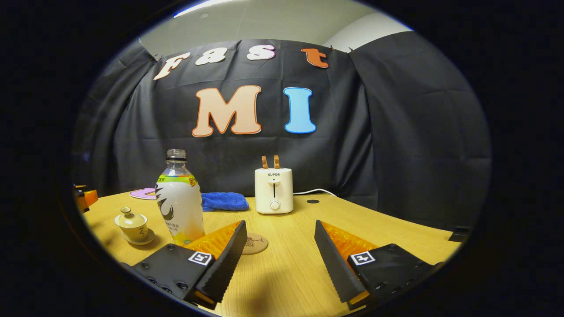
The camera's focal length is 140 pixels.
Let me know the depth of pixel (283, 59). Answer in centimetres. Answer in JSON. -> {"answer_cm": 70.4}
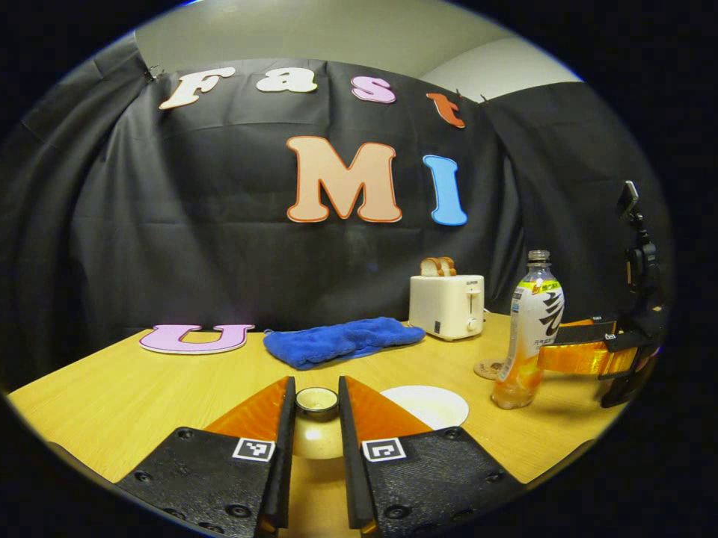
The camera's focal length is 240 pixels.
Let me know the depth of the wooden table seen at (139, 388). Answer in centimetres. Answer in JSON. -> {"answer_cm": 18.9}
